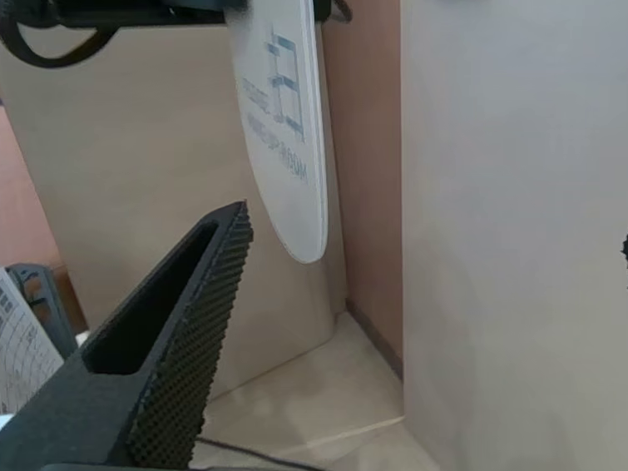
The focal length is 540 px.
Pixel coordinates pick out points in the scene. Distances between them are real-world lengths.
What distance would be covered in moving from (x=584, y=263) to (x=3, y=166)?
0.963 metres

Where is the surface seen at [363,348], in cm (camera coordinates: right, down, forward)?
(10.6, 23.9, 111.4)

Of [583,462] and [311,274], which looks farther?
[311,274]

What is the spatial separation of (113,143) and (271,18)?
2.177 ft

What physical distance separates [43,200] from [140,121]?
0.163m

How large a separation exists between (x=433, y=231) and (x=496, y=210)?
12.9 cm

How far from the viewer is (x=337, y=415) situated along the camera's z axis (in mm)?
1024

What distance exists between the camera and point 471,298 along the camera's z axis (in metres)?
0.607

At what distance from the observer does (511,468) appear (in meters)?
0.689

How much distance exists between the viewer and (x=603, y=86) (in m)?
0.343

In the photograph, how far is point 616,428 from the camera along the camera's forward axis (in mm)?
467

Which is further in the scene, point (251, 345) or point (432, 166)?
point (251, 345)

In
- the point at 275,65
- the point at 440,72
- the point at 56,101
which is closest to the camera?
the point at 275,65

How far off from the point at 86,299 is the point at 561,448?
27.57 inches

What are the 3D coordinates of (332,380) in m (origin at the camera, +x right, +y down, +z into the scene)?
(0.038, 0.296, 1.080)

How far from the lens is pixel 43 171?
0.740 m

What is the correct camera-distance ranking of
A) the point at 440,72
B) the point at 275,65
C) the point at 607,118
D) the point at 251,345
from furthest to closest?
the point at 251,345, the point at 440,72, the point at 607,118, the point at 275,65

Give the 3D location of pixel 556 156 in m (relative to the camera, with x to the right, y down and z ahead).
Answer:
(0.192, -0.063, 0.405)

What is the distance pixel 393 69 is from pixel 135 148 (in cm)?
37.1

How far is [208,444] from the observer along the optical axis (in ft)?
3.464

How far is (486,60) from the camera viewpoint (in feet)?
1.433

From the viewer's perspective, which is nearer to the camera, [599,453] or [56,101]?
[599,453]

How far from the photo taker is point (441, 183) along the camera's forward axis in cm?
56.9
